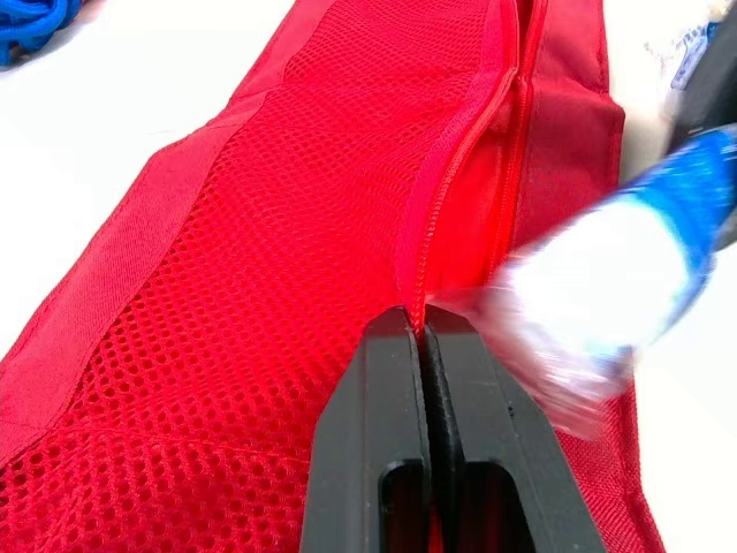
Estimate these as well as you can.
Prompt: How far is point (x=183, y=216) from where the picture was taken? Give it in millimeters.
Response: Its depth is about 145 mm.

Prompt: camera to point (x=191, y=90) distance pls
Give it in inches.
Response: Point (x=191, y=90) sits about 8.6 in away.

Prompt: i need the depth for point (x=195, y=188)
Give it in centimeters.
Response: About 15.2 cm.

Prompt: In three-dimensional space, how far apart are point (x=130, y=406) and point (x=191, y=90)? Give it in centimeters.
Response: Estimated: 16.9 cm.

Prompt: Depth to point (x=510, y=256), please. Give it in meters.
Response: Depth: 0.118 m.

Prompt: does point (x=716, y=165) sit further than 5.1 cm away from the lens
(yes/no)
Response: Yes.

